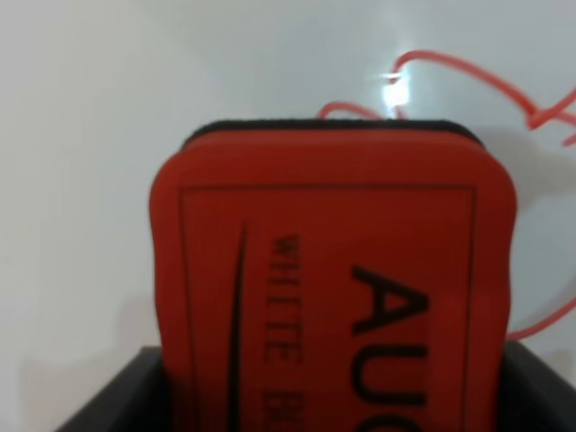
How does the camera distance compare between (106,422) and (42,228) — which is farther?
(42,228)

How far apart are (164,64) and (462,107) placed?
9.4 cm

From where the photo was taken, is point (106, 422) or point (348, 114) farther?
point (348, 114)

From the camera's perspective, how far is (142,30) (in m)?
0.205

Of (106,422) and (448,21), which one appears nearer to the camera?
(106,422)

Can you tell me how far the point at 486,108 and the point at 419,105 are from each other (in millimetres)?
21

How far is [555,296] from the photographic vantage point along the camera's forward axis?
8.23 inches

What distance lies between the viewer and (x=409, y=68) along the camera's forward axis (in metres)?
0.202

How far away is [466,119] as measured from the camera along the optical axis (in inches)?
8.04

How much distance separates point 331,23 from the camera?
0.201 metres

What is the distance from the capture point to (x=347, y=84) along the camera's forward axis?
0.669 ft

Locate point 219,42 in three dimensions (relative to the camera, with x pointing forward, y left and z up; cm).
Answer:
(20.4, 2.1, 5.4)

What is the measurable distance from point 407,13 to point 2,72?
0.417 ft

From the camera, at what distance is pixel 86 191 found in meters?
0.215

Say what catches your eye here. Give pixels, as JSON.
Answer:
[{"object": "eraser", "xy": [332, 307]}]

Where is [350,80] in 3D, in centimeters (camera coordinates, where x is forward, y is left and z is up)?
(20.4, -1.9, 4.2)

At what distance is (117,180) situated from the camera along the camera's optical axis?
21.4 cm

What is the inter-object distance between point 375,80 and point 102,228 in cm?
10.0
